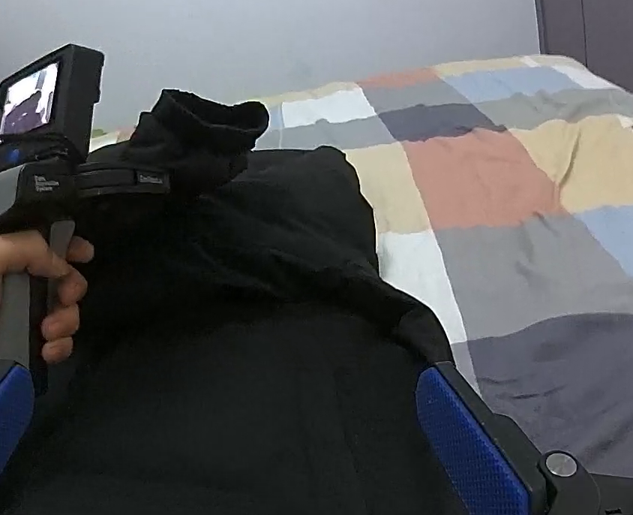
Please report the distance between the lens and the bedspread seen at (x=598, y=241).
16.4 in.
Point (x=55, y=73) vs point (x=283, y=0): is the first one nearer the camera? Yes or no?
Yes.
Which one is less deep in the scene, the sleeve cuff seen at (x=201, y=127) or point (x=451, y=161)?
The sleeve cuff seen at (x=201, y=127).
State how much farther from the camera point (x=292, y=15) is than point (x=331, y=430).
60.3 in.
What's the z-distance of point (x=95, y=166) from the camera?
8.4 in.
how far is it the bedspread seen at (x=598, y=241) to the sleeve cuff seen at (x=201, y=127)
15.8 in.
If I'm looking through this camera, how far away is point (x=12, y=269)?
7.8 in.
